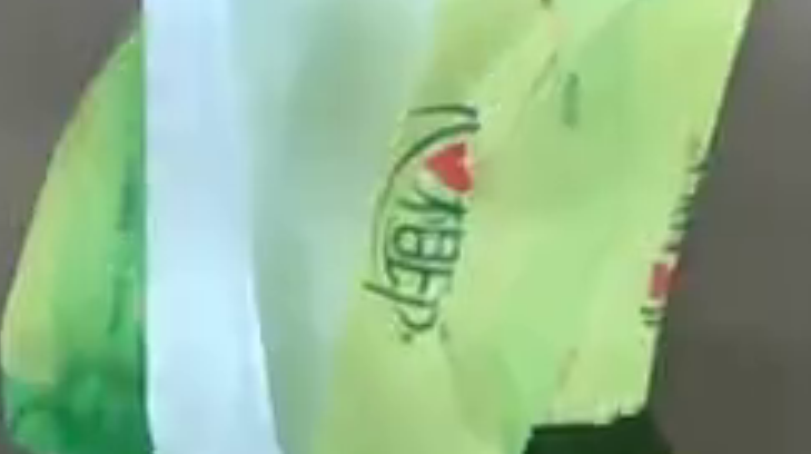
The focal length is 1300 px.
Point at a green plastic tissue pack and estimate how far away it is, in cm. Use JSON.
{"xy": [428, 141], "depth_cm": 17.9}
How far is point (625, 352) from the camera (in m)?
0.211
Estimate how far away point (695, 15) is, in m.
0.199
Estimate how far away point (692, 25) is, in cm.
19.9
